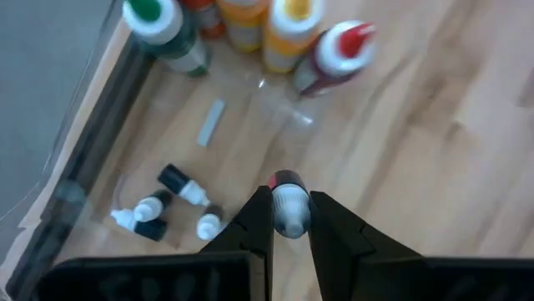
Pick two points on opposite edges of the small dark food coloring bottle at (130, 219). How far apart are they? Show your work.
Actual span ≈ 5.0 cm
Edges: (111, 212), (164, 232)
Apparent span = √((164 - 111)² + (232 - 212)²) = 57 px
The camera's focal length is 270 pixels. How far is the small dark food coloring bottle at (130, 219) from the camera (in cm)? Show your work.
Distance = focal length · actual span / apparent span = 270 · 5.0 / 57 = 23.7 cm
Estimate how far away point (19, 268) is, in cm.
24.1
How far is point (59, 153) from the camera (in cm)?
23.8
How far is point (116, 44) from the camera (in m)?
0.23
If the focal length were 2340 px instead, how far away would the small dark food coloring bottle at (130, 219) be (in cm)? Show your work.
Distance = focal length · actual span / apparent span = 2340 · 5.0 / 57 = 205.3 cm
